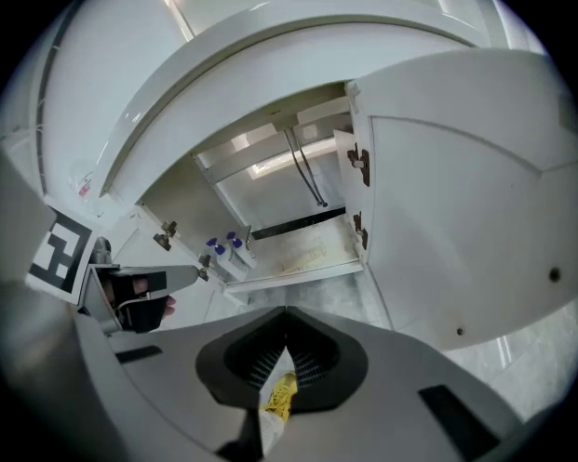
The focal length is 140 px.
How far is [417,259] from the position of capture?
136 millimetres

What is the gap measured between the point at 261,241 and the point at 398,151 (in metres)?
0.634

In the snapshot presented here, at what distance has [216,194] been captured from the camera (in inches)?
26.32

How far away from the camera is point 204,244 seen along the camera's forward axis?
1.687 ft

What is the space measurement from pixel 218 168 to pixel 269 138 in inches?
11.60

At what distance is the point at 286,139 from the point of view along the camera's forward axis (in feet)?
1.797

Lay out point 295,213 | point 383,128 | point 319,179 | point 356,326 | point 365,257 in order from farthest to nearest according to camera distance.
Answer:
point 295,213, point 319,179, point 365,257, point 383,128, point 356,326

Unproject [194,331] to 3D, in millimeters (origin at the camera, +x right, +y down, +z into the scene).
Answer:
(-53, 56, 60)

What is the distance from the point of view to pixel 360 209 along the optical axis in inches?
13.74

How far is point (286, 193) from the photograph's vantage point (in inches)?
30.21

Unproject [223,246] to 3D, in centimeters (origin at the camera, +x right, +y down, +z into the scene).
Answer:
(-23.4, 5.6, 47.9)

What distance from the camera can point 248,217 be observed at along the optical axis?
34.56 inches

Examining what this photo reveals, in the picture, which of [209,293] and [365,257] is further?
[209,293]

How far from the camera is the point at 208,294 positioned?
1.518 feet

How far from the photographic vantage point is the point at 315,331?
0.071m

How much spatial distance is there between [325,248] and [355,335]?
46.0cm

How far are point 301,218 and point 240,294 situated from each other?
0.562 m

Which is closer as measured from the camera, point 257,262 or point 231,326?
point 231,326

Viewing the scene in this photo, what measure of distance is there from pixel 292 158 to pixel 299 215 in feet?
1.125

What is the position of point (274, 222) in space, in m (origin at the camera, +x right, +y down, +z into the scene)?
(-0.097, -0.054, 0.911)

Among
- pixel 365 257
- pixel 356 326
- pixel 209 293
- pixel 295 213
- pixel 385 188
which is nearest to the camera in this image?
pixel 356 326

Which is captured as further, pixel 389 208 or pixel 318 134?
pixel 318 134
